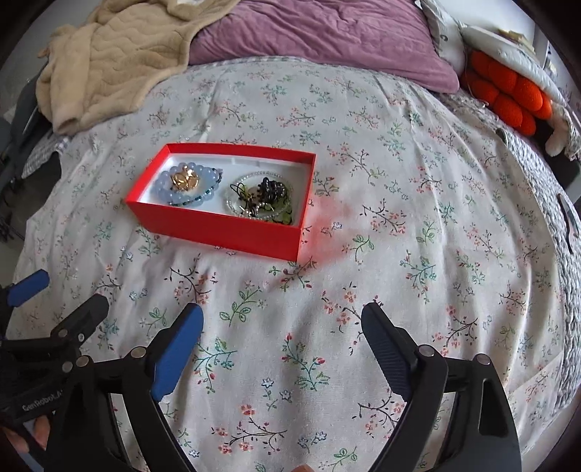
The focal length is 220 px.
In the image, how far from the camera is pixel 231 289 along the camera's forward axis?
19.8 centimetres

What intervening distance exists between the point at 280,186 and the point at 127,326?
0.208m

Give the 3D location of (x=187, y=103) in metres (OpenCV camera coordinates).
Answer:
(-0.182, -0.267, 0.329)

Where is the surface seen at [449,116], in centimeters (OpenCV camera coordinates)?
(34.2, -26.9, 30.9)

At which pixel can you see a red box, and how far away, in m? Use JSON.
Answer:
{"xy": [217, 226], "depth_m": 0.184}

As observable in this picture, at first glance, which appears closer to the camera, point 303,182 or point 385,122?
point 303,182

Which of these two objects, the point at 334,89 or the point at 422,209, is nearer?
the point at 422,209

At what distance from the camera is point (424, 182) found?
25.3cm

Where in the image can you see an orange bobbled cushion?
(508, 94)

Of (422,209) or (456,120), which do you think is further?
(456,120)

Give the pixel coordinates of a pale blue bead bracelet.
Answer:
[163,181]

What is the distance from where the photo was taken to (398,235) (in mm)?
218

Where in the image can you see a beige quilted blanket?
(116,54)

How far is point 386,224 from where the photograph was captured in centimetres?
22.6

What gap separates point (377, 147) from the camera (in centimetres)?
28.0

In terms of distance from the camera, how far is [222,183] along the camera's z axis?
216 millimetres

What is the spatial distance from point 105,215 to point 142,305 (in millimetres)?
154

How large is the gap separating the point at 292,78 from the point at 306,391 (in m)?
0.469

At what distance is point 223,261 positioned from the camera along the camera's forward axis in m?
0.209

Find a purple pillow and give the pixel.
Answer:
(320, 32)

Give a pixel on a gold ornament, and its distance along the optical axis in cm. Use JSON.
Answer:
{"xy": [185, 178], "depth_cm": 20.6}

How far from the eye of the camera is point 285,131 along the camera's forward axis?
30.0cm

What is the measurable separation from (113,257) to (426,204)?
0.387 meters
